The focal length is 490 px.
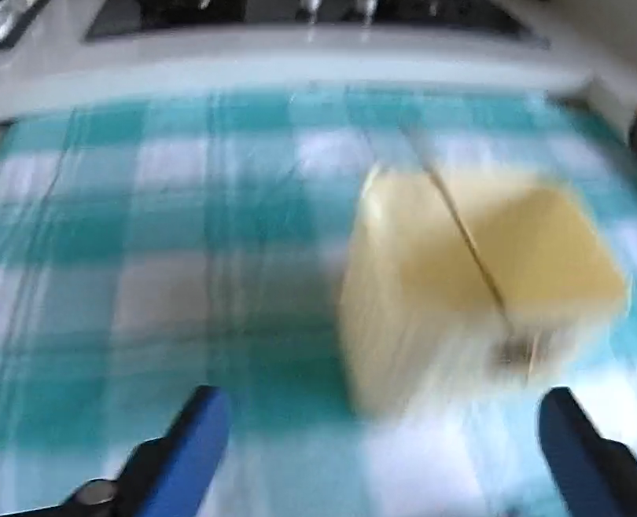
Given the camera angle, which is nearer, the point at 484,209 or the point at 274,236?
the point at 484,209

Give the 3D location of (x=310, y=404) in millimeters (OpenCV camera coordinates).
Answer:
(-7, 102, 330)

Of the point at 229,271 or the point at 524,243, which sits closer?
the point at 524,243

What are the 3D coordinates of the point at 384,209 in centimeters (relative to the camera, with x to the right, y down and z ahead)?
(4.2, -3.1, 30.7)

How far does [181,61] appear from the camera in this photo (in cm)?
54.8

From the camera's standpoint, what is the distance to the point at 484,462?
0.305m

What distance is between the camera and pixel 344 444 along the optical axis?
312 mm

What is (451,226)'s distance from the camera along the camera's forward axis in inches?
13.34

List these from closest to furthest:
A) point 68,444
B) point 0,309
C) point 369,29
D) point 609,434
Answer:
point 68,444
point 609,434
point 0,309
point 369,29

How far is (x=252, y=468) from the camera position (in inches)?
11.58

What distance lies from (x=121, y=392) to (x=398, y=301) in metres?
0.212

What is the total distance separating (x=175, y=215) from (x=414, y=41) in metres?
0.436

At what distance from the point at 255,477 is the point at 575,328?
0.721 feet

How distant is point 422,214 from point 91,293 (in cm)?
27.2

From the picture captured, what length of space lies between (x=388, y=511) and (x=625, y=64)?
0.906m

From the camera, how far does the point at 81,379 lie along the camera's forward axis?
1.058ft

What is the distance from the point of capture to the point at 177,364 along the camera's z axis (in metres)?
0.341

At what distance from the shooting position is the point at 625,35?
31.50 inches

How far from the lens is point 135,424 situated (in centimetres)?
30.5

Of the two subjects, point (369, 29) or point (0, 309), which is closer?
point (0, 309)

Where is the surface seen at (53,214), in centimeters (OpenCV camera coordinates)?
(-26.6, -4.4, 43.3)

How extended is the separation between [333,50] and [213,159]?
0.230 m

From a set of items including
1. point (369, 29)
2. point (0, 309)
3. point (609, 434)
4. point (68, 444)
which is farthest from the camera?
point (369, 29)
